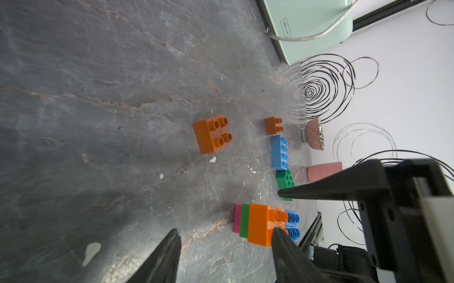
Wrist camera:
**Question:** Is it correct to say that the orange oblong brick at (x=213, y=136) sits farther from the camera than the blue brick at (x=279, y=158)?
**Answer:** No.

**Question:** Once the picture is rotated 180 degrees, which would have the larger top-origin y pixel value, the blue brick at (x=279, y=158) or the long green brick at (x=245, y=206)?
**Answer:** The blue brick.

